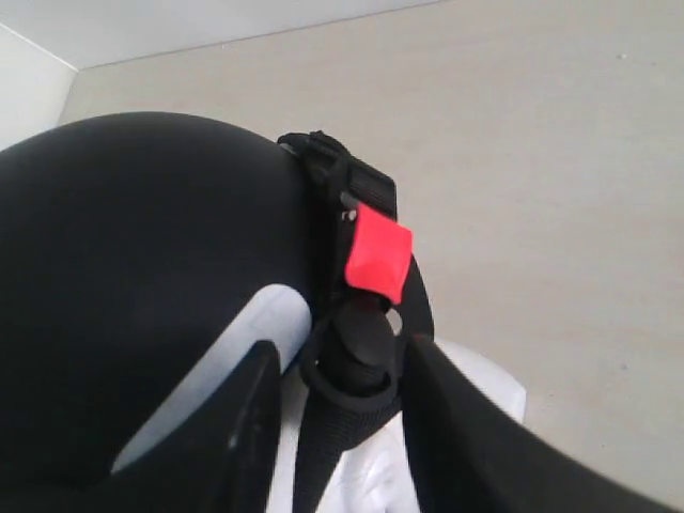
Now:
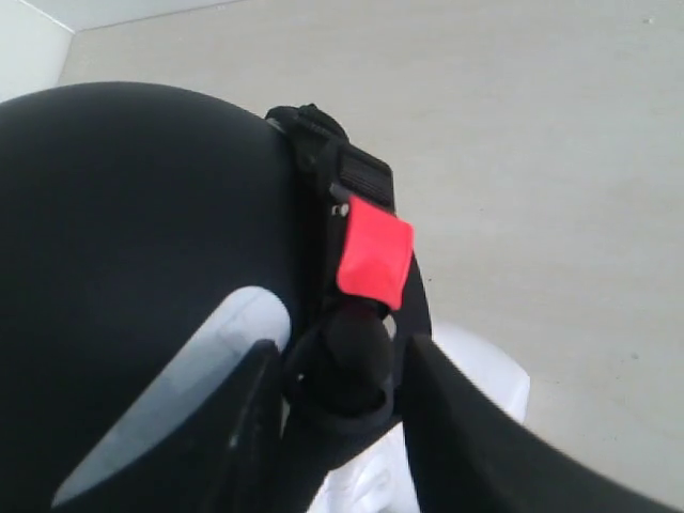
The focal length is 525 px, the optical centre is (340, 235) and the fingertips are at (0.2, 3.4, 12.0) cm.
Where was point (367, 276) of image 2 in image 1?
[372, 273]
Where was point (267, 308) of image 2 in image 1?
[291, 302]
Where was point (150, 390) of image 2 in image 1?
[195, 371]
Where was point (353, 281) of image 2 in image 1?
[359, 277]
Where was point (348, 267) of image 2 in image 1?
[356, 265]
